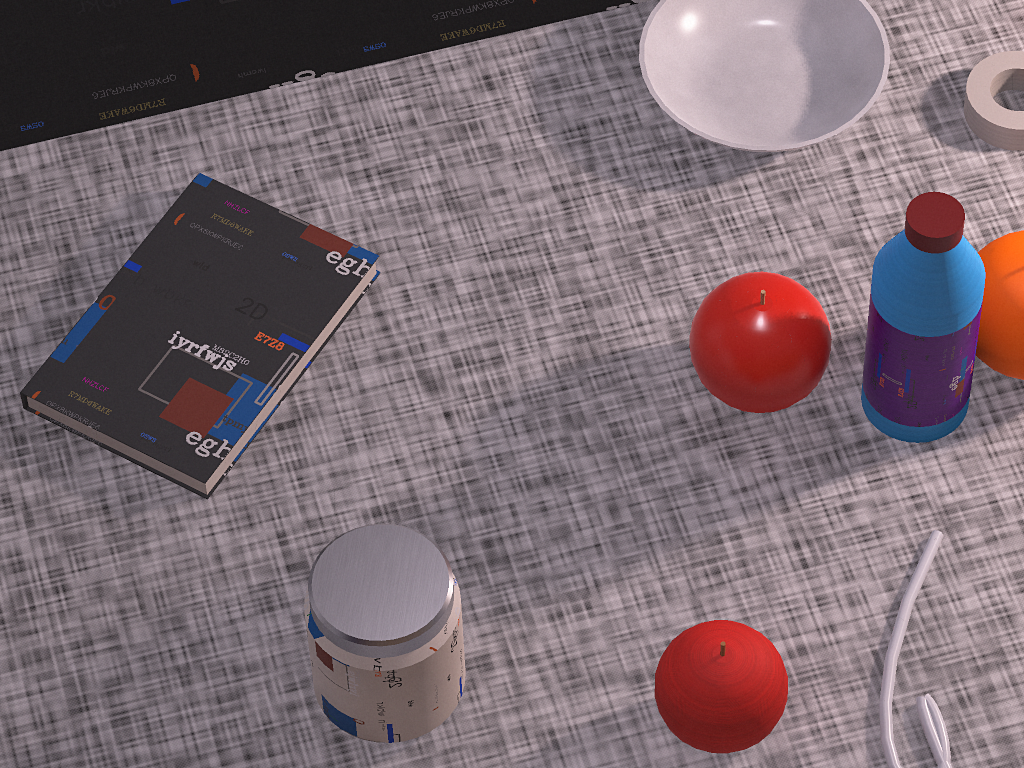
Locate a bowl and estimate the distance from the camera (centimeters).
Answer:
(764,68), 217.7 centimeters

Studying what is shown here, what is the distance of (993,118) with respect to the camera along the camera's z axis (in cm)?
213.2

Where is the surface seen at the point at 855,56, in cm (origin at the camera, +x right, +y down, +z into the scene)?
(19.9, -18.9, 216.8)

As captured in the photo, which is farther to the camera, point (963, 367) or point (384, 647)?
point (963, 367)

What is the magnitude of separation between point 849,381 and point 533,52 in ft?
0.97

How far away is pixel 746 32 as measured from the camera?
2.19 m

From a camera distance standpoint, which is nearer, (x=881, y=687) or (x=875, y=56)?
(x=881, y=687)

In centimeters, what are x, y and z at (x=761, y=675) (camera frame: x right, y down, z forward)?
(12.5, 14.6, 187.6)

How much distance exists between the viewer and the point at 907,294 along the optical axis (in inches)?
76.04

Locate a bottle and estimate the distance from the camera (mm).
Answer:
(923,324), 1939 mm

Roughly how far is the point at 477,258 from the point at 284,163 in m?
0.13

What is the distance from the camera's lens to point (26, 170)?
2150 mm

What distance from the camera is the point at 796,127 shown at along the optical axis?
2.15 metres

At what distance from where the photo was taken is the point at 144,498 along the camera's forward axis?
2.02 metres

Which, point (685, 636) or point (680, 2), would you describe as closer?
point (685, 636)

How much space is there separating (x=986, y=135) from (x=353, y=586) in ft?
1.67

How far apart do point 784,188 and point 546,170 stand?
0.14 m

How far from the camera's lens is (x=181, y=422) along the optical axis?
202.4 cm

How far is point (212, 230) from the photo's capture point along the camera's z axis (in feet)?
6.89
